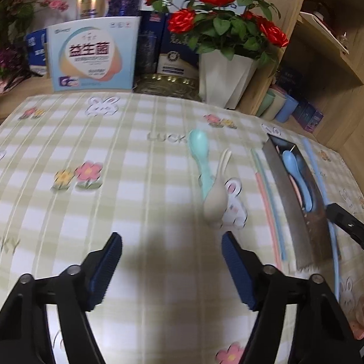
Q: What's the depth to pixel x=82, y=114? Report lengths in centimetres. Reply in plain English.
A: The z-distance from the camera to pixel x=82, y=114 is 32.6 centimetres.
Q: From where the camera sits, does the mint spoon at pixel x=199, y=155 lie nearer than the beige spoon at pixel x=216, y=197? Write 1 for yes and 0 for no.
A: 0
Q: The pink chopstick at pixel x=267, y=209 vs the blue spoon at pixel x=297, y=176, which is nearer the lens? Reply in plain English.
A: Measured from the camera, the closer of the pink chopstick at pixel x=267, y=209 and the blue spoon at pixel x=297, y=176 is the pink chopstick.
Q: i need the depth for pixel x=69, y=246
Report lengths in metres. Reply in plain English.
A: Measured from the camera, pixel x=69, y=246 is 0.174 metres away.
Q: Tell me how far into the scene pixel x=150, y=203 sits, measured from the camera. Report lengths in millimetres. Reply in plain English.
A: The camera is separated from pixel x=150, y=203 by 237 millimetres.
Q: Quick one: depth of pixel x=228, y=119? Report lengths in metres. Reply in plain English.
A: In this image, the depth of pixel x=228, y=119 is roughly 0.432 metres.
